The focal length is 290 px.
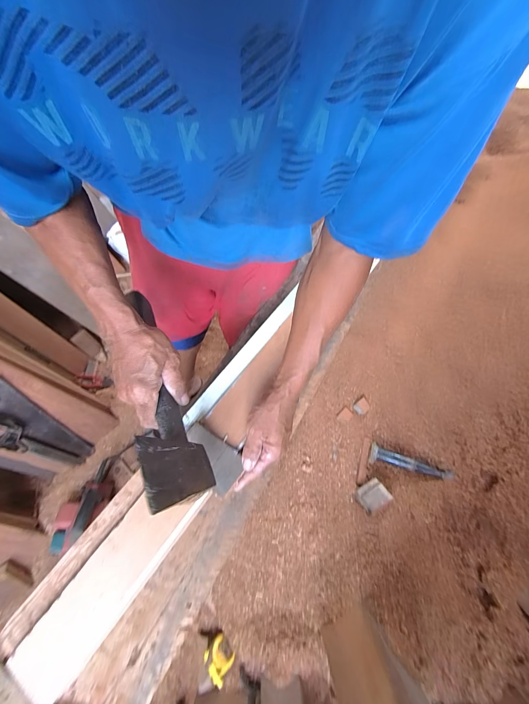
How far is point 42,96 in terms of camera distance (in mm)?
206

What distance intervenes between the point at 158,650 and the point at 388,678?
32.2cm

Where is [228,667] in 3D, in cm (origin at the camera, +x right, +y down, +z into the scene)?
(-7.5, 66.1, 61.4)

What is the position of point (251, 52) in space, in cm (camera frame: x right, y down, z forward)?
(-0.8, -18.2, 17.8)

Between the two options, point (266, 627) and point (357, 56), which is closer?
point (357, 56)

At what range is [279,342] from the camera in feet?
1.705

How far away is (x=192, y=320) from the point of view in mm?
726

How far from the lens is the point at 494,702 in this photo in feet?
1.357

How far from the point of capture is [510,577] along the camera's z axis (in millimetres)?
506

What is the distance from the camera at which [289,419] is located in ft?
1.381

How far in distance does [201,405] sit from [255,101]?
38.5 cm

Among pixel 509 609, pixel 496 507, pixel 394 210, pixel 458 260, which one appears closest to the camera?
pixel 394 210

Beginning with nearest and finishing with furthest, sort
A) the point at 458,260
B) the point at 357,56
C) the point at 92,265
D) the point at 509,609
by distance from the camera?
the point at 357,56
the point at 92,265
the point at 509,609
the point at 458,260

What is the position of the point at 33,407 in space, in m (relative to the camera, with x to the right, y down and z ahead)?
(-0.630, 0.151, 0.799)

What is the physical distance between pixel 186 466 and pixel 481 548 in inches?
23.44

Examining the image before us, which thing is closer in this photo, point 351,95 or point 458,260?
point 351,95

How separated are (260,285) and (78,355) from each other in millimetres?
954

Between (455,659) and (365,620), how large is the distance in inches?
5.29

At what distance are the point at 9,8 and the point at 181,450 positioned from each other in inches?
13.90

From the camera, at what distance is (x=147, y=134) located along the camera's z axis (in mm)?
219

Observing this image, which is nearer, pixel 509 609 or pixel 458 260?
pixel 509 609

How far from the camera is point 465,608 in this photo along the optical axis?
50.3 centimetres

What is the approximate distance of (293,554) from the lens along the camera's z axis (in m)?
0.648
